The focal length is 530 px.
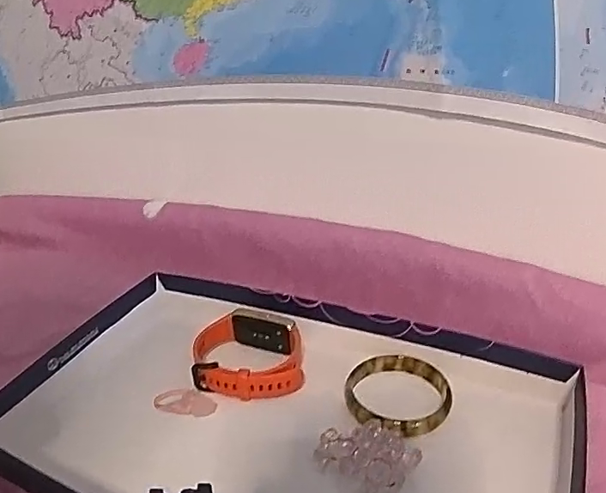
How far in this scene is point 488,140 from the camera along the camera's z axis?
344 millimetres

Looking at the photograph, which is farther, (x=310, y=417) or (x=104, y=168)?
(x=104, y=168)

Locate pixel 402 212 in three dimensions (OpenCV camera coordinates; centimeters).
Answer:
(7.5, -2.7, 39.4)

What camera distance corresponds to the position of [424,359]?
1.011ft

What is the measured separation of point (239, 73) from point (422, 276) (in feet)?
0.679

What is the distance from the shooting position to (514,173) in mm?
344

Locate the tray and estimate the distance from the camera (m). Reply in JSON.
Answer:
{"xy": [572, 469], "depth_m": 0.218}

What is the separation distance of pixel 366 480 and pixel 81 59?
0.447 metres

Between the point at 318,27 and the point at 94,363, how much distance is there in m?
0.285

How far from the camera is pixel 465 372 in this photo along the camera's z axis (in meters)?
0.299

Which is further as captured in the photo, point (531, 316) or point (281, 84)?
point (281, 84)

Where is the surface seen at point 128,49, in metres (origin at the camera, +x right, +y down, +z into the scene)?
(-0.144, -0.185, 0.439)

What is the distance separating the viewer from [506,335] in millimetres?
355

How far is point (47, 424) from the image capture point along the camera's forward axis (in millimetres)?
268

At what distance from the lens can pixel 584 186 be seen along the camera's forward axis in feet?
1.060

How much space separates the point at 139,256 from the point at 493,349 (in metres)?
0.334

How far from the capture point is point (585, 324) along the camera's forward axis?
1.073 ft

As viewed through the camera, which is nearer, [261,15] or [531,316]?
[531,316]
